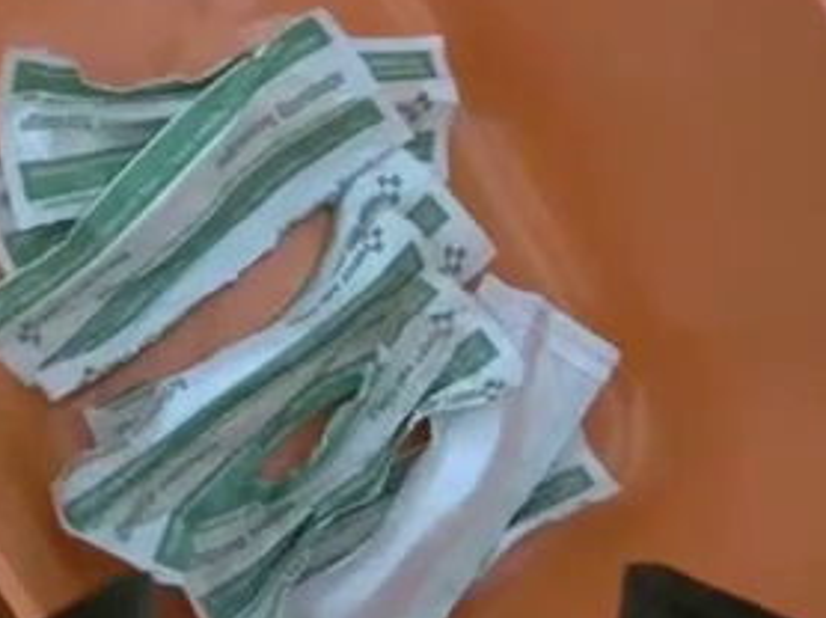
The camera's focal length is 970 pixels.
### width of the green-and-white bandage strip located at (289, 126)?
around 2.8 centimeters

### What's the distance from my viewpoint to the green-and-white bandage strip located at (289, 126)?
around 17.3 centimeters

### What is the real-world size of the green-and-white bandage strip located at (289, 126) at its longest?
around 8.7 centimeters

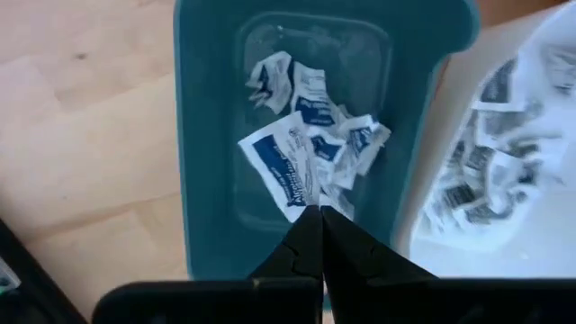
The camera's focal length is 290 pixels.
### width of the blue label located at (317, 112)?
around 1.8 centimeters

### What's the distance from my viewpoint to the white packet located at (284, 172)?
around 12.1 centimeters

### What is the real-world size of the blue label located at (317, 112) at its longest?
around 2.7 centimeters

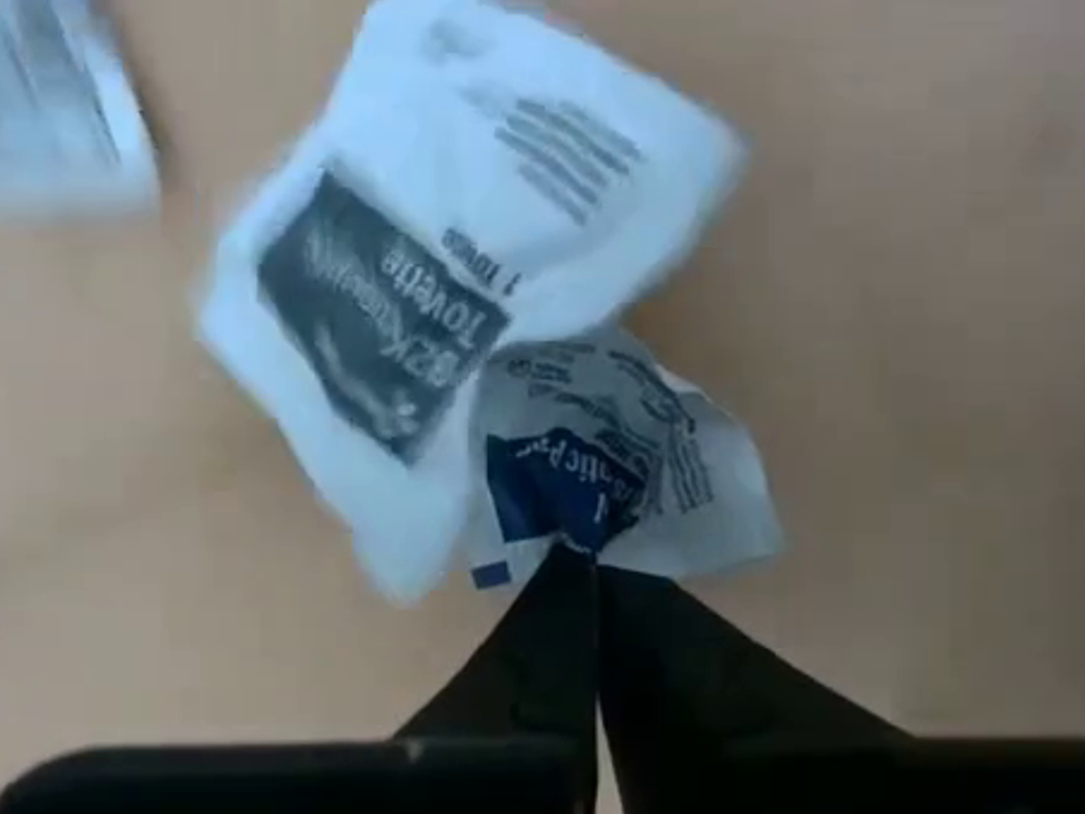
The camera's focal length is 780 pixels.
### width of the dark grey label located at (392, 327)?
around 2.8 centimeters

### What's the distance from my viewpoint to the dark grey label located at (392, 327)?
around 8.9 centimeters

